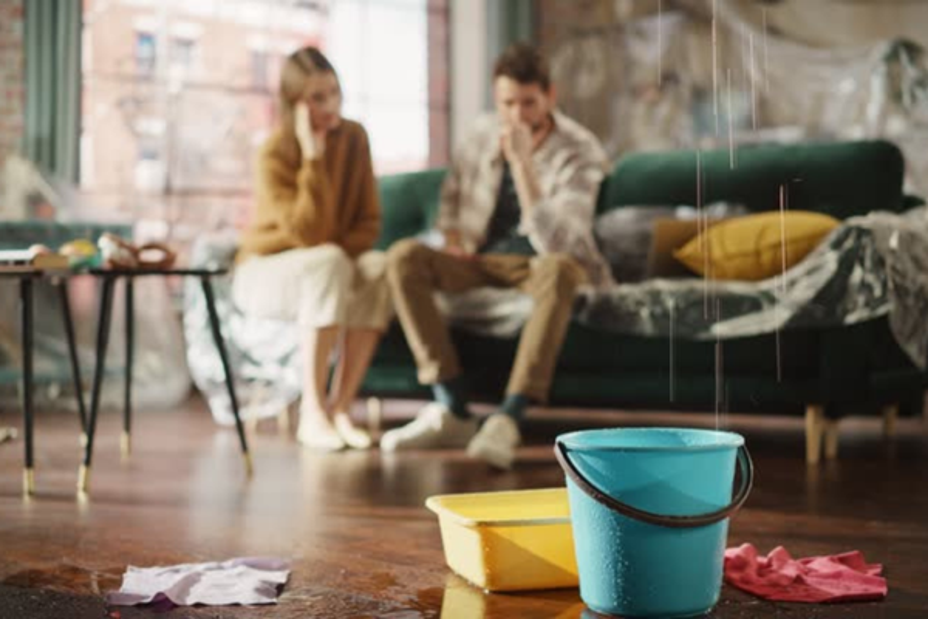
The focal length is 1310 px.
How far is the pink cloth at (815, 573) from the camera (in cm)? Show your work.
Opposite edges: (724, 570), (887, 582)
True size ≈ 21.0 cm
Size in pixels = √((887 − 724)² + (582 − 570)²) = 163 px
Distance = focal length × true size / size in pixels = 1310 × 21.0 / 163 = 168.8 cm
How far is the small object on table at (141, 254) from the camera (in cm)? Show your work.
Opposite edges: (97, 245), (174, 261)
True size ≈ 16.5 cm
Size in pixels = √((174 − 97)² + (261 − 245)²) = 79 px
Distance = focal length × true size / size in pixels = 1310 × 16.5 / 79 = 273.6 cm
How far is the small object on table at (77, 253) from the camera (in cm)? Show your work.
Opposite edges: (58, 253), (99, 253)
True size ≈ 8.5 cm
Size in pixels = 99 − 58 = 41 px
Distance = focal length × true size / size in pixels = 1310 × 8.5 / 41 = 271.6 cm
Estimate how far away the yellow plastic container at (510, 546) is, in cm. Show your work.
Opposite edges: (441, 539), (573, 539)
True size ≈ 16.9 cm
Size in pixels = 573 − 441 = 132 px
Distance = focal length × true size / size in pixels = 1310 × 16.9 / 132 = 167.7 cm
